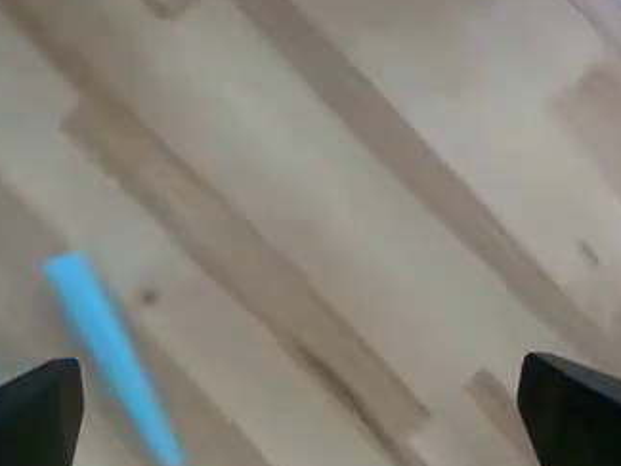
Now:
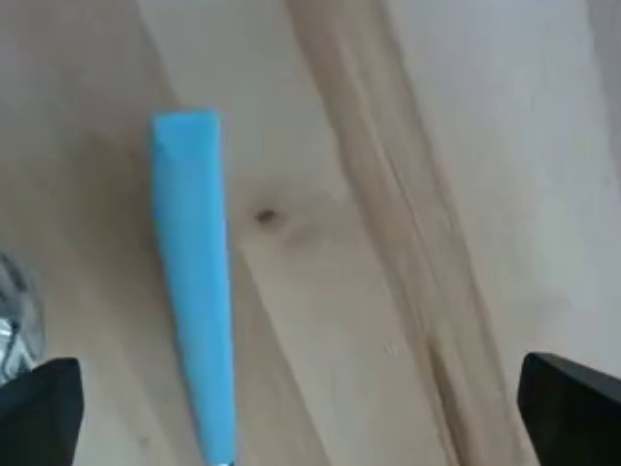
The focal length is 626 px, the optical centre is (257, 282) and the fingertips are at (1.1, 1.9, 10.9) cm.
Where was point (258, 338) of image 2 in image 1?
[177, 380]
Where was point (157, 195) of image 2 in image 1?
[64, 310]
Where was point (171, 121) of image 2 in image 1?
[57, 263]
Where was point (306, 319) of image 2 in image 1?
[202, 355]
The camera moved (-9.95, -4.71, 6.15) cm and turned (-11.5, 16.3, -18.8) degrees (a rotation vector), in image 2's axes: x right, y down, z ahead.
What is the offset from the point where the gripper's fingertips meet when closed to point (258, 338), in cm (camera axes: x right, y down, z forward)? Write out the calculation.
In image 1: (177, 380)
Lens distortion: small
Corrected for the turn = (177, 380) rotated by (11.5, -16.3, 18.8) degrees = (-21, 194)
Parallax in x = -21 - 258 = -279 px
Pixels from centre = -21 - 257 = -278 px
Depth = (focal length × move right - pixels from centre × move ahead) / parallax = (626 × (-9.95) - (-278) × 6.15) / (-279) = (-6228.7 - (-1709.7)) / (-279) = -4519 / (-279) = 16.2 cm
Right of the camera = (x - centre x) × depth / focal length = (258 - 257) × 16.2 / 626 = 0.0 cm
Down from the camera = (y - centre y) × depth / focal length = (338 - 282) × 16.2 / 626 = 1.4 cm
Offset = (right, down, depth) - fingertips = (0.0, 1.4, 16.2) - (1.1, 1.9, 10.9) = (-1.1, -0.5, 5.3) cm
Would closing now pinch that exact spot? no
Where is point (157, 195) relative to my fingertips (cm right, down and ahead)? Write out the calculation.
In image 1: (64, 310)
Lens distortion: small
Corrected for the turn = (64, 310) rotated by (11.5, -16.3, 18.8) degrees = (-137, 72)
Parallax in x = -137 - 157 = -294 px
Pixels from centre = -137 - 257 = -394 px
Depth = (focal length × move right - pixels from centre × move ahead) / parallax = (626 × (-9.95) - (-394) × 6.15) / (-294) = (-6228.7 - (-2423.1)) / (-294) = -3805.6 / (-294) = 12.9 cm
Right of the camera = (x - centre x) × depth / focal length = (157 - 257) × 12.9 / 626 = -2.1 cm
Down from the camera = (y - centre y) × depth / focal length = (195 - 282) × 12.9 / 626 = -1.8 cm
Offset = (right, down, depth) - fingertips = (-2.1, -1.8, 12.9) - (1.1, 1.9, 10.9) = (-3.2, -3.7, 2.0) cm
Would closing now pinch that exact spot? no
